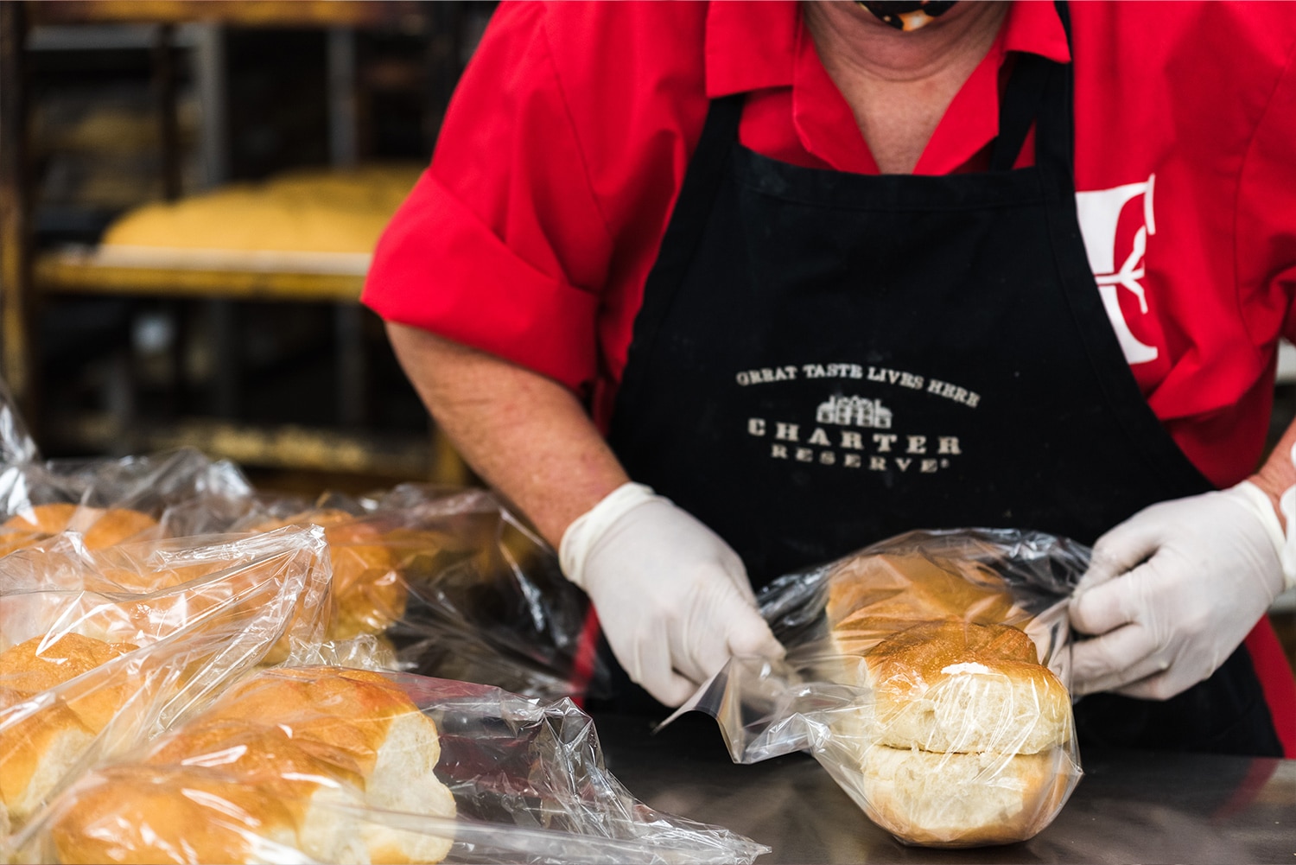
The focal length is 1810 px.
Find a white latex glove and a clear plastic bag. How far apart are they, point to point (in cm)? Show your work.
White latex glove: at (663, 590), depth ≈ 109.9 cm
Clear plastic bag: at (922, 681), depth ≈ 92.6 cm
Offset across the image ≈ 13.5 cm
Depth offset = 109.9 - 92.6 = 17.3 cm
Total distance = √(offset across the image² + depth offset²) = √(13.5² + 17.3²) = 21.9 cm
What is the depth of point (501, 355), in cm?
121.4
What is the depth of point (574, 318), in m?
1.23
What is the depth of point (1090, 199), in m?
1.13
